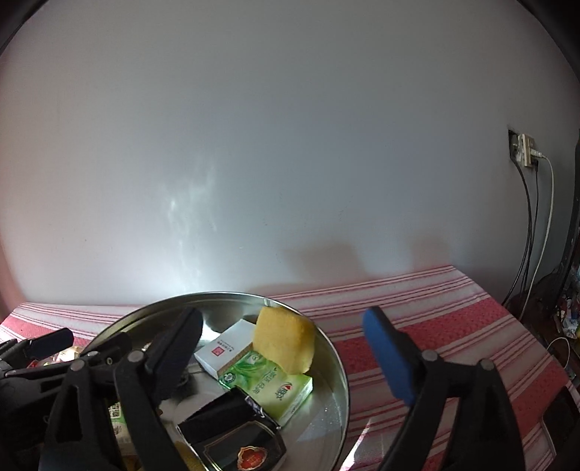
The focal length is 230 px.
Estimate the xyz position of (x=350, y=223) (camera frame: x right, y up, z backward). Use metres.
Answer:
(0.088, 0.018, -0.325)

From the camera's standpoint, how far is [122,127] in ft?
0.785

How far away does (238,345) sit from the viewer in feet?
0.688

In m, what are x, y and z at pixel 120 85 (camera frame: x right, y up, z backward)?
(-0.249, 0.233, -0.214)

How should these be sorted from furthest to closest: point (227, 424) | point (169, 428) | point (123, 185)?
point (123, 185), point (169, 428), point (227, 424)

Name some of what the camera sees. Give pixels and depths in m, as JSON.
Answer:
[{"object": "yellow sponge", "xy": [284, 340], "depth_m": 0.180}]

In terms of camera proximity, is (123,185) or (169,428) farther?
(123,185)

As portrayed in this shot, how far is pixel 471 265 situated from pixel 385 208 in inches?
11.20

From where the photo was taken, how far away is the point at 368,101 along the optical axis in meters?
0.267

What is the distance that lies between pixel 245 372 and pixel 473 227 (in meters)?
0.473

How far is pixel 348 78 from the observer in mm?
254

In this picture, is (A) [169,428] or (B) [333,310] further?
(B) [333,310]

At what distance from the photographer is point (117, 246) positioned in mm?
298

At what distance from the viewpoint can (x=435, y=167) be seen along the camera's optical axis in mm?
307

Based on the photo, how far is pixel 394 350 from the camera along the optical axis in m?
0.075

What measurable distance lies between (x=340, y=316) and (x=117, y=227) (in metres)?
0.363

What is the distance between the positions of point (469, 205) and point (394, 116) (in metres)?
0.231

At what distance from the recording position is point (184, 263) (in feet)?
1.048
